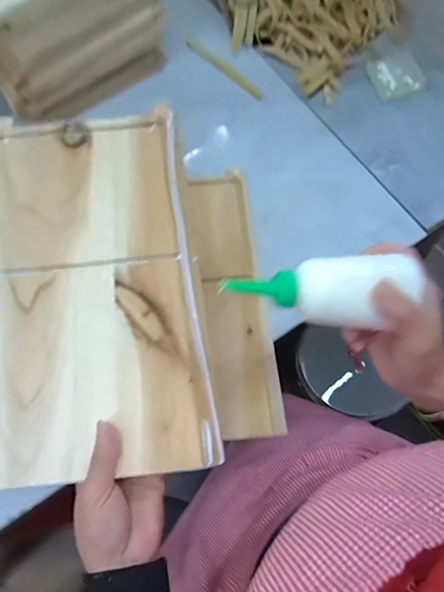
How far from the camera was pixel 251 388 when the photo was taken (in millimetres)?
460

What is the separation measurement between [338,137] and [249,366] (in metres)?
0.373

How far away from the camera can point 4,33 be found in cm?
52.8

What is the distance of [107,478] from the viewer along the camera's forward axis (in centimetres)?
33.0

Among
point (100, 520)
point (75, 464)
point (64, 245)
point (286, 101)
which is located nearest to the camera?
point (100, 520)

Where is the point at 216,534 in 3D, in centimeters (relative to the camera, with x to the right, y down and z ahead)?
(-0.8, 33.8, 51.6)

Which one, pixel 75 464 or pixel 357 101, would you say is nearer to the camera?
pixel 75 464

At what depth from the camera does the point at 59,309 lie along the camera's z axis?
39.1 centimetres

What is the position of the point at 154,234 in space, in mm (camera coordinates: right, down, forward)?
(-64, -57, 404)

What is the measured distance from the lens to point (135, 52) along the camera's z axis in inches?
25.29

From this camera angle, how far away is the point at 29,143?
436 mm

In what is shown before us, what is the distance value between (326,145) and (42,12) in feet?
1.264

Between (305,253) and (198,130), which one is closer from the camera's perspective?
(305,253)

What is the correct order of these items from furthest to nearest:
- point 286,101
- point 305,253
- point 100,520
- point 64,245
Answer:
point 286,101 > point 305,253 > point 64,245 > point 100,520

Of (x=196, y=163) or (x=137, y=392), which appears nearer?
(x=137, y=392)

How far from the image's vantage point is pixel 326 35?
0.653 metres

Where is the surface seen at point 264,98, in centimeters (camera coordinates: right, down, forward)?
(7.1, -30.3, 65.0)

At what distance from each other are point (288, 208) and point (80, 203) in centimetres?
28.7

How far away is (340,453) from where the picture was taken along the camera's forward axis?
508 millimetres

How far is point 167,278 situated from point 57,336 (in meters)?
0.115

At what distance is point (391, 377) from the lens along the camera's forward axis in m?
0.334

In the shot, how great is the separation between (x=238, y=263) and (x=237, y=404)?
7.17 inches

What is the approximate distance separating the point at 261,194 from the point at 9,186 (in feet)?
1.043
